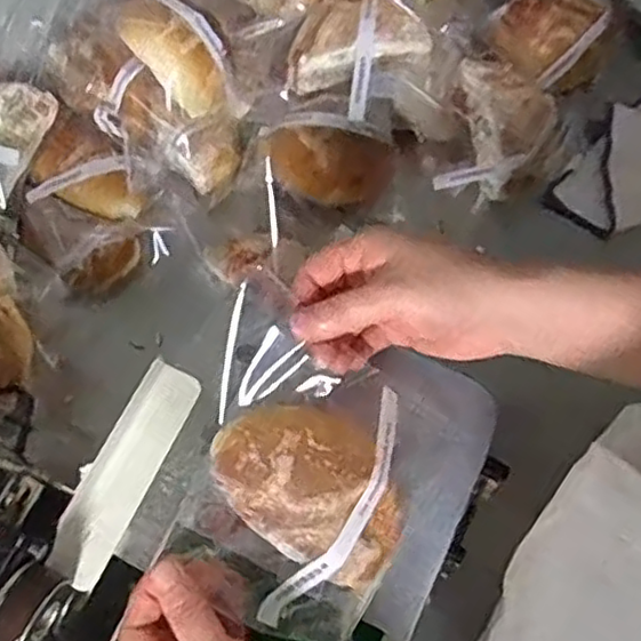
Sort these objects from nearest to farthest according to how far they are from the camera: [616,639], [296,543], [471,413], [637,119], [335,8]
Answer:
[616,639], [296,543], [471,413], [335,8], [637,119]

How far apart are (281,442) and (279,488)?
22mm

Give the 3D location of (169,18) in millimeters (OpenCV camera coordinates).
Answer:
(-114, -226, 568)

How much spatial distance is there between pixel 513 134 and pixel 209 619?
45.6 centimetres

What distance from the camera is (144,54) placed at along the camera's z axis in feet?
1.900

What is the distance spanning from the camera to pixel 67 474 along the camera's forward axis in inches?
24.24

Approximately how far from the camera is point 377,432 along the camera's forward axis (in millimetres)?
406

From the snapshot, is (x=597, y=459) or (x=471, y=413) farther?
(x=471, y=413)

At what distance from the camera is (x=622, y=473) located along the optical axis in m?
0.369

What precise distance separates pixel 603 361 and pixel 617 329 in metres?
0.020

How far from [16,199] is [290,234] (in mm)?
220

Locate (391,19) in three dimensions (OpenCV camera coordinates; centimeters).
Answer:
(5.3, -22.7, 58.6)

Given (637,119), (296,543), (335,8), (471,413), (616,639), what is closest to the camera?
(616,639)

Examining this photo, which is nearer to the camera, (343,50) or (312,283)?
(312,283)

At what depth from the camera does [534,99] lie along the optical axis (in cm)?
63.3

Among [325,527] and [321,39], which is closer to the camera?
[325,527]

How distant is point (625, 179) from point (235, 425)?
1.546 ft

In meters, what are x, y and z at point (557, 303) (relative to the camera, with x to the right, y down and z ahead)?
(0.115, -0.008, 0.383)

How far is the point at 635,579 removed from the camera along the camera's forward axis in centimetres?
31.2

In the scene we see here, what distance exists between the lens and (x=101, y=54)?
0.621 metres

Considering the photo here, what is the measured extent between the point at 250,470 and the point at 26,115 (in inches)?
14.82

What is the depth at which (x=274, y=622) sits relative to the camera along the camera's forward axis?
1.261ft

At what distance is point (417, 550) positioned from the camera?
1.460 feet
